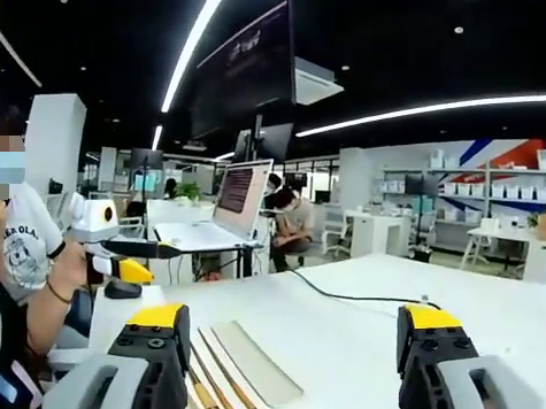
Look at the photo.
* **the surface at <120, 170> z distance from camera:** 4511 millimeters
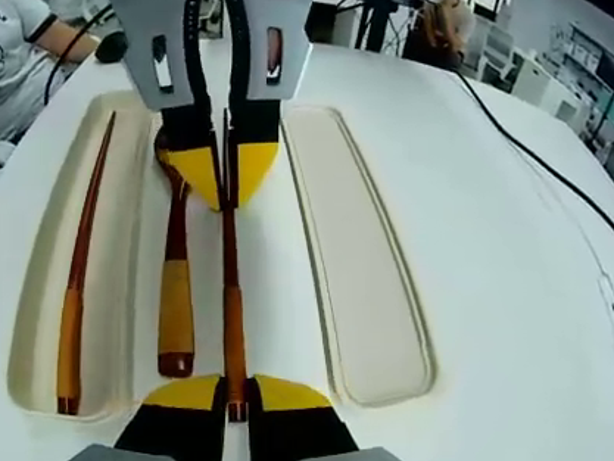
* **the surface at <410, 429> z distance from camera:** 117 millimeters
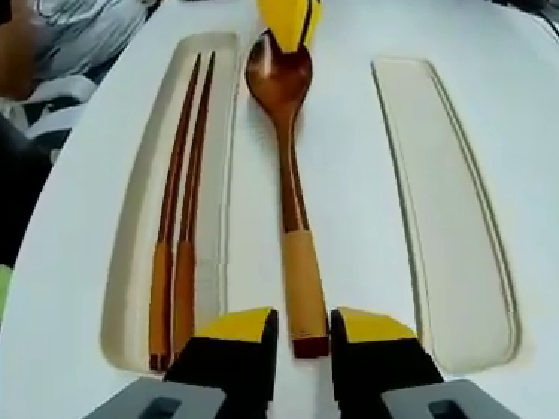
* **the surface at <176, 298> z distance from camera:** 139 millimeters
